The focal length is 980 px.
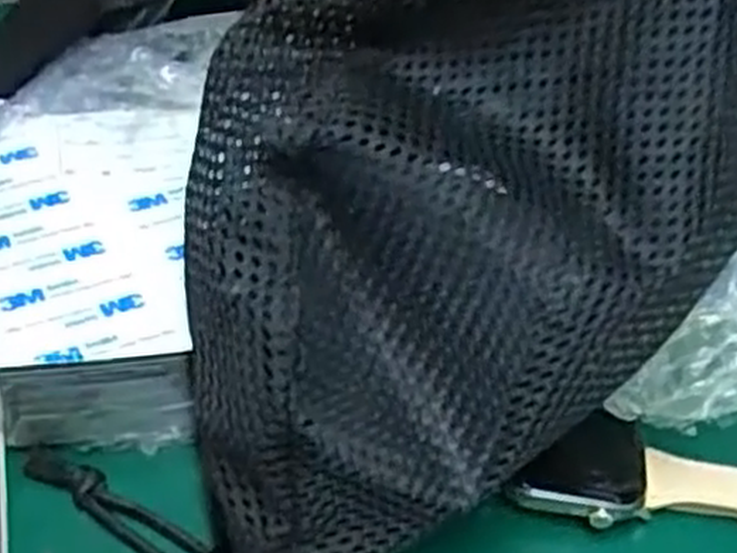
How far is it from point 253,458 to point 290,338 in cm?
3.3

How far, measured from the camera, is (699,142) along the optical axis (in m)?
0.244

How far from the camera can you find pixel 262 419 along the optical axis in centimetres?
21.8

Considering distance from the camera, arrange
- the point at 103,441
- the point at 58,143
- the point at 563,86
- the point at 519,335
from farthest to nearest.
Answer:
the point at 58,143, the point at 103,441, the point at 563,86, the point at 519,335

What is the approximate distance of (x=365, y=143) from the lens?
0.722 ft

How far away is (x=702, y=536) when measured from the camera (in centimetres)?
27.4

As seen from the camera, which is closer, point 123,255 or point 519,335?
point 519,335

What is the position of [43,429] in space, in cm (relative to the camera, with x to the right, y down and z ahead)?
(-9.3, 4.4, 28.0)

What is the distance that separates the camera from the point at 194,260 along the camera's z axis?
0.747ft

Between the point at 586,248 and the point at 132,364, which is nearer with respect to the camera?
the point at 586,248

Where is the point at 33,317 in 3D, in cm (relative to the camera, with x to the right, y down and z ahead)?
(-9.4, 1.1, 27.3)

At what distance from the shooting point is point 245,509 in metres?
0.234

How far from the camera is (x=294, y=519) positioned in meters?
0.230

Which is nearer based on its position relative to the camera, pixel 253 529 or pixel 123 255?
pixel 253 529

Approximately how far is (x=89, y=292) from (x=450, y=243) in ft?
0.382

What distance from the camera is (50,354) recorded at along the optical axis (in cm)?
26.1

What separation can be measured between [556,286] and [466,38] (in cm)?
7.2

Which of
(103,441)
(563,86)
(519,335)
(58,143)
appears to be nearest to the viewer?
(519,335)

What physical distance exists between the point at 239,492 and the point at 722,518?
0.447ft

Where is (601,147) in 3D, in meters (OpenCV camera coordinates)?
(0.059, -0.032, 0.249)

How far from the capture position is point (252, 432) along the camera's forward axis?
0.222 metres

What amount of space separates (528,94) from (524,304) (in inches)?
2.40

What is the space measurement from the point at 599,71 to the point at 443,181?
0.059 meters
